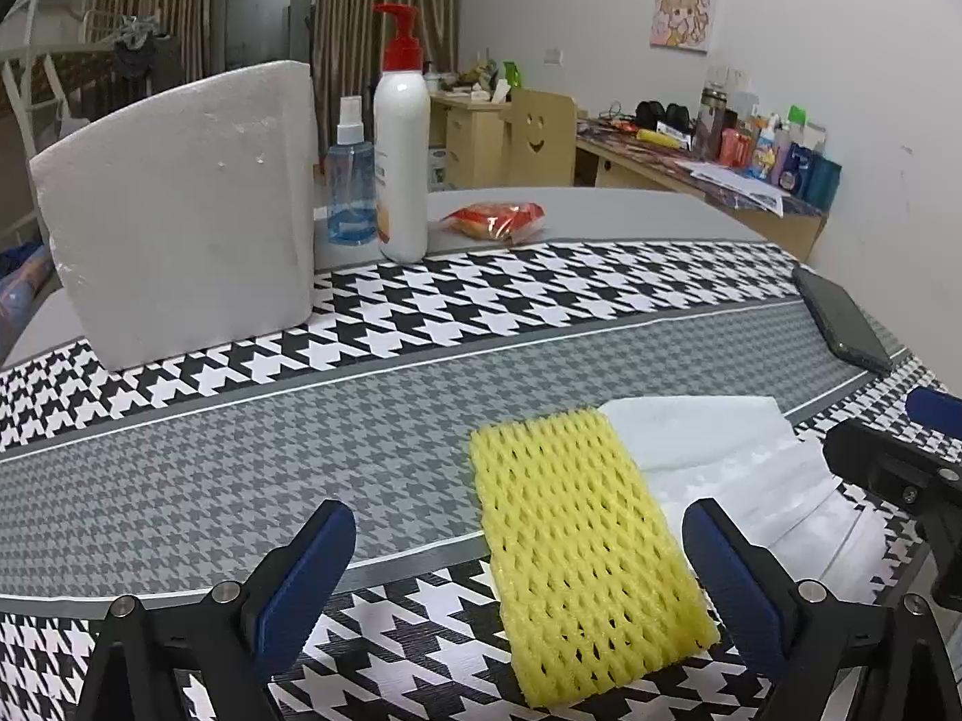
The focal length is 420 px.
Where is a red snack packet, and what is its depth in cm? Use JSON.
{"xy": [500, 222], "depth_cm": 33.0}
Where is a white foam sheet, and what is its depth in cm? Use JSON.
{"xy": [733, 451], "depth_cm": 19.1}
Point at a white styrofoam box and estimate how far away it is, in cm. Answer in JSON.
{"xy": [177, 207], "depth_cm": 15.1}
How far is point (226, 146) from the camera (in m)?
0.146
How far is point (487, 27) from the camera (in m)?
2.180
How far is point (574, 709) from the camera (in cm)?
10.5
